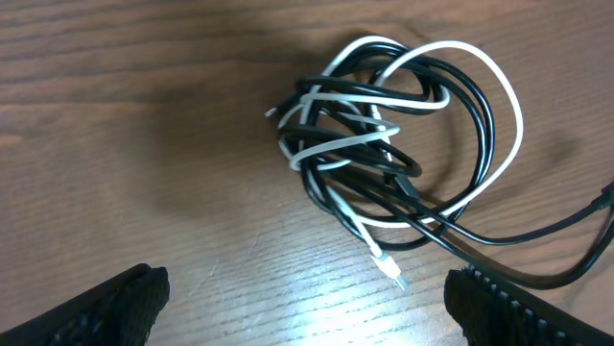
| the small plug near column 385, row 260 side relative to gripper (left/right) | Right. |
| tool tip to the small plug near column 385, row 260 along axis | 6 centimeters. |
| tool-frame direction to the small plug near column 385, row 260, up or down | Down. |
